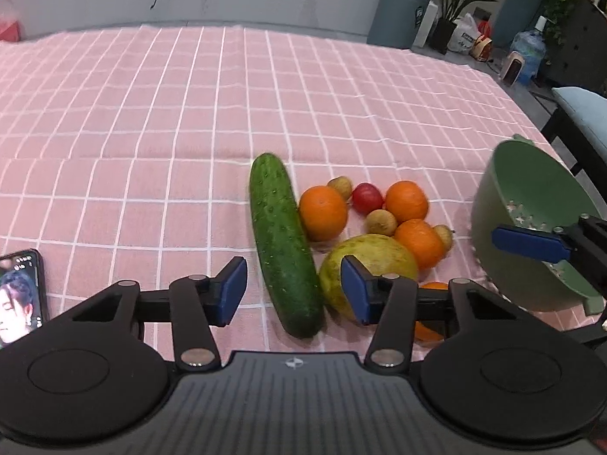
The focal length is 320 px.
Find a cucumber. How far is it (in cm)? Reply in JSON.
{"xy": [282, 244], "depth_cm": 21.3}
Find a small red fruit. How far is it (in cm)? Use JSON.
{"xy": [366, 197], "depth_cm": 27.7}
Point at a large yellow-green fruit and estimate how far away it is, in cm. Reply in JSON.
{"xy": [382, 261], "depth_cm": 18.8}
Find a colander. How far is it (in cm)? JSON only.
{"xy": [539, 189], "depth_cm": 31.1}
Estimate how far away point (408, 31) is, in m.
1.43
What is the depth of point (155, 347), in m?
0.18
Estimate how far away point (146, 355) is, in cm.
5.6
